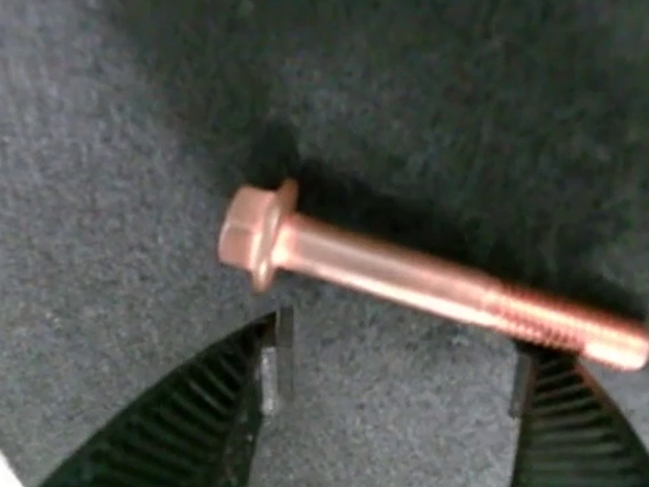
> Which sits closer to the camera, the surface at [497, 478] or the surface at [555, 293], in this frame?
the surface at [555, 293]
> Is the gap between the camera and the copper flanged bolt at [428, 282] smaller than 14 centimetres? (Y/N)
Y
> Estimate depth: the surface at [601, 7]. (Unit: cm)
7.9 centimetres
